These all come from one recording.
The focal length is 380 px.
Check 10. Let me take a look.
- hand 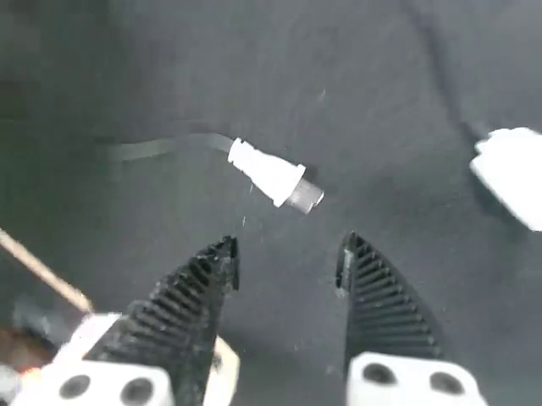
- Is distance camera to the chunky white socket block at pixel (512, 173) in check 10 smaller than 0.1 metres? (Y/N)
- N
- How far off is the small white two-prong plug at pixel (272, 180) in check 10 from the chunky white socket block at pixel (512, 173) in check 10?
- 0.122 metres
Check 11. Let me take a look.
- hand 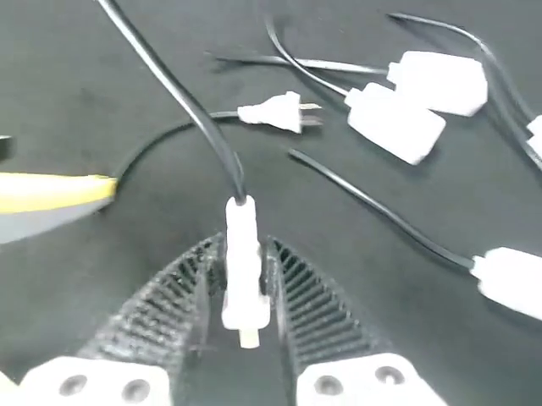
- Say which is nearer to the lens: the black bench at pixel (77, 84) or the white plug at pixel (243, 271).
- the white plug
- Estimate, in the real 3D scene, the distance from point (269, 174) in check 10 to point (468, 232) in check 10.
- 0.120 metres
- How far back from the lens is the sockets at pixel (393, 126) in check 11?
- 0.241 metres
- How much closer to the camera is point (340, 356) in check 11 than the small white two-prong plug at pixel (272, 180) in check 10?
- 0.127 metres
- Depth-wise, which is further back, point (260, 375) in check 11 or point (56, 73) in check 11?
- point (56, 73) in check 11
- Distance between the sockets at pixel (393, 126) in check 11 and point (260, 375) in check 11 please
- 0.171 metres
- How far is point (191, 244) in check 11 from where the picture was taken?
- 0.252 metres
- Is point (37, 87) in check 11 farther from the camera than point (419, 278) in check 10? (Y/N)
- Y
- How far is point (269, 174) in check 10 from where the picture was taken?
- 0.210 metres
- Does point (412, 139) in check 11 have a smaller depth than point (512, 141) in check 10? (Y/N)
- N
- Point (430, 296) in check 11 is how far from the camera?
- 0.229 metres
